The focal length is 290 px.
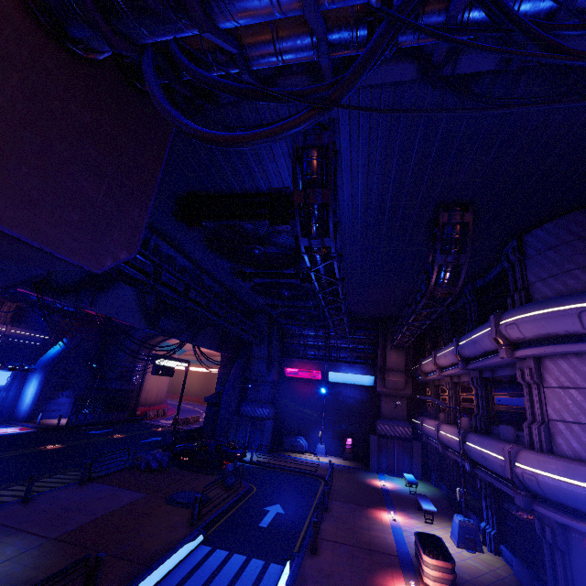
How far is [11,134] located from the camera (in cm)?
403

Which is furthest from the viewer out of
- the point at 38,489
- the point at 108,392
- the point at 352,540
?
the point at 108,392

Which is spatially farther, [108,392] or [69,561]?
[108,392]

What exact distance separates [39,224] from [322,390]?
91.2ft

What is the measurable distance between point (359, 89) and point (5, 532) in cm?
1775

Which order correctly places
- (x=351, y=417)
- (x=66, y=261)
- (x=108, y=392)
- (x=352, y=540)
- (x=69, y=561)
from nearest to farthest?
(x=66, y=261) → (x=69, y=561) → (x=352, y=540) → (x=351, y=417) → (x=108, y=392)

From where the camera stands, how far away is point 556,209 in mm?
10258

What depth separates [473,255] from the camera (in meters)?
14.0

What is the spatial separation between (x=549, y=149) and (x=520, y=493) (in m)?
10.4

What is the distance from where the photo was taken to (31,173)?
429 centimetres

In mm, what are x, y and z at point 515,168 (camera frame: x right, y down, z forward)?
(6643, -3712, 8766)

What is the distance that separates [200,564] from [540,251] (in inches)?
637

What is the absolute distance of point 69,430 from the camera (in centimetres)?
2738

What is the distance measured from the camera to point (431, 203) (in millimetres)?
10703

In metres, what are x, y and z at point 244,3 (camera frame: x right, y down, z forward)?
(-0.65, -3.91, 3.95)

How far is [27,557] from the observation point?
8984mm

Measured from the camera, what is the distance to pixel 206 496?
14930 mm

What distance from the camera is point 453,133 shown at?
785 cm

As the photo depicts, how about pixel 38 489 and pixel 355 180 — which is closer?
pixel 355 180

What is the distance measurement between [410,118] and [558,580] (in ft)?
45.3

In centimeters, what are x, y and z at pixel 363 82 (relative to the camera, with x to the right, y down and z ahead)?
(157, -464, 647)

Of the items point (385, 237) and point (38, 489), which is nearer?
point (385, 237)

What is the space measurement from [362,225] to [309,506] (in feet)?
49.3
